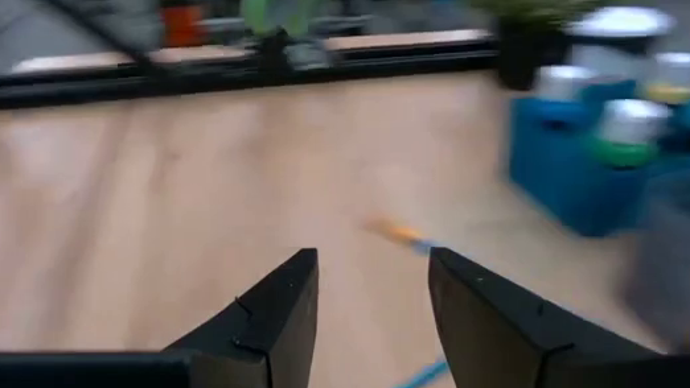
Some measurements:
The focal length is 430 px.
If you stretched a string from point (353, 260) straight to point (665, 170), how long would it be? 22 centimeters
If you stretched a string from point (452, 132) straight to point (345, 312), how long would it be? 27 centimeters
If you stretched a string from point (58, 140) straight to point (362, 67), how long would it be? 37 centimeters
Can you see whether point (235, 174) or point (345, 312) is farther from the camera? point (235, 174)
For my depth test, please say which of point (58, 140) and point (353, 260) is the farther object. point (58, 140)
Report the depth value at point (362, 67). 58 centimeters
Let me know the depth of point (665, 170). 30 centimeters
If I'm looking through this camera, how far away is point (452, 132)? 48 centimeters
